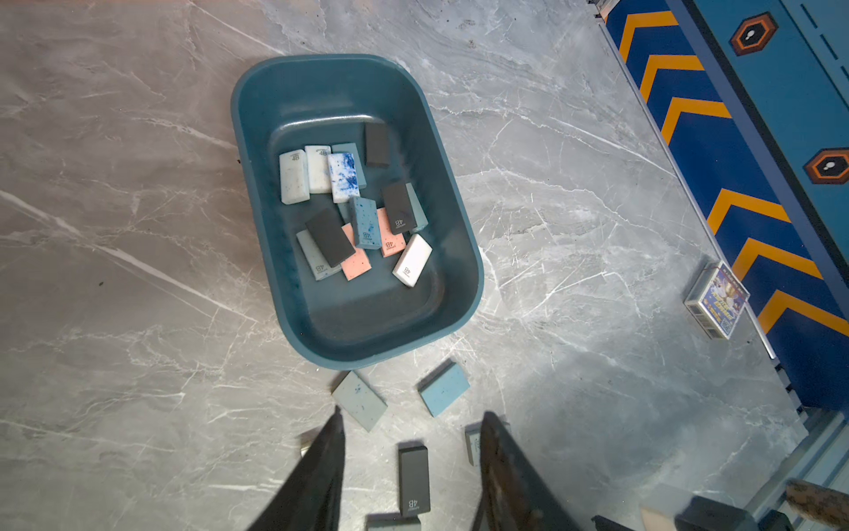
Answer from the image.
If a person nudged the white sleeved eraser at 293,161 into line with the gripper, toward which side of the image would they nudge it?
a. left b. right
=> b. right
in the photo, which way should the gripper shift sideways to get out of the way of the dark grey eraser at 323,225?
a. left b. right
=> b. right
If the gripper were moved 0.14 m forward, would its fingertips pass beyond the dark grey eraser at 323,225?
a. Yes b. No
=> b. No
